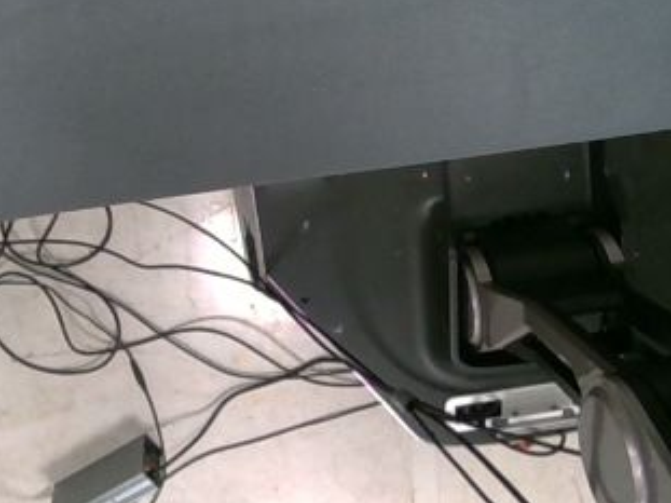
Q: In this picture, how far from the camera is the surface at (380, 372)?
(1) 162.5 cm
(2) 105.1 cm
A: 2
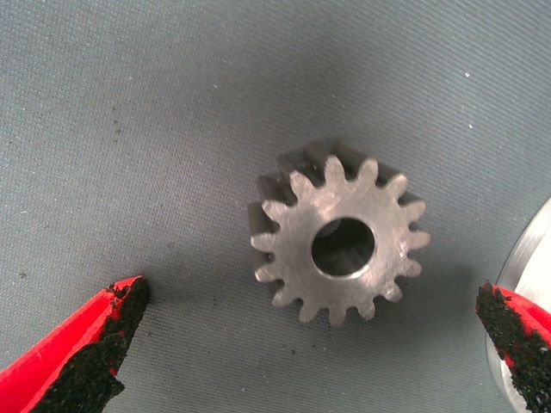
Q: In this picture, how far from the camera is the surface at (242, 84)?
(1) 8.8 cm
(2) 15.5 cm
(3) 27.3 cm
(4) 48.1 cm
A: 1
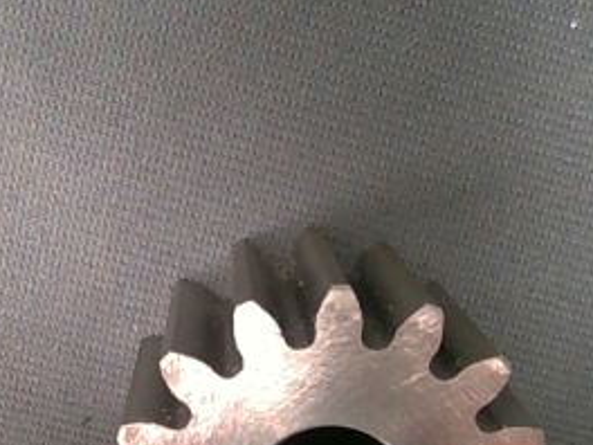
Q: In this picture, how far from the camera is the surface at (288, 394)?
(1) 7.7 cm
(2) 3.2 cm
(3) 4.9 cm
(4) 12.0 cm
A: 1
